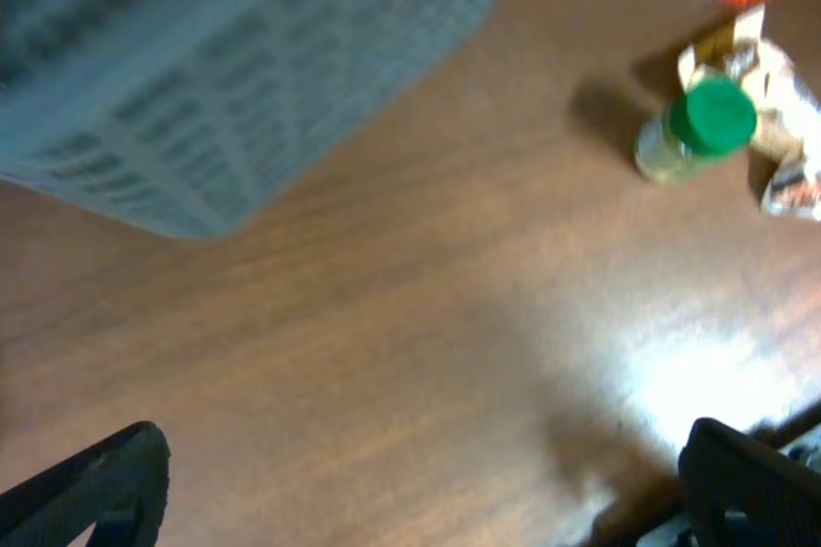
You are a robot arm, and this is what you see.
How far should the jaws open to grab the green-lidded jar (millimeters)? Leave out the unit.

58

I'd like the distance from the camera to the green-lidded jar. (Unit: millimeters) Leave out the unit.

394

